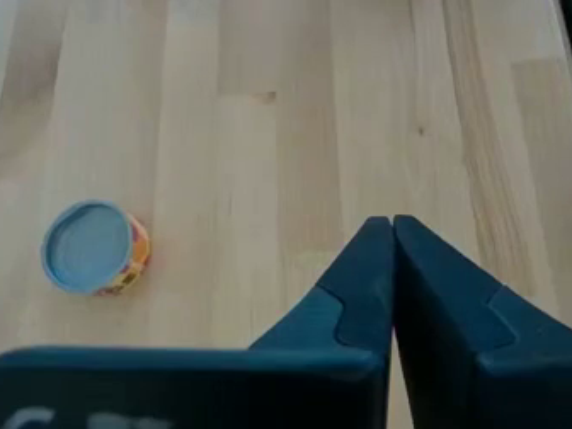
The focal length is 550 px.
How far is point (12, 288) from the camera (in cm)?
40.2
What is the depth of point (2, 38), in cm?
48.4
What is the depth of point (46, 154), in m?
0.440
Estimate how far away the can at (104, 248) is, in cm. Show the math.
Real size ≈ 7.1 cm
Opposite edges: (43, 248), (150, 248)
Size in the image = 150 - 43 = 107 px
Distance from the camera = focal length * real size / size in the image = 550 * 7.1 / 107 = 36.5 cm
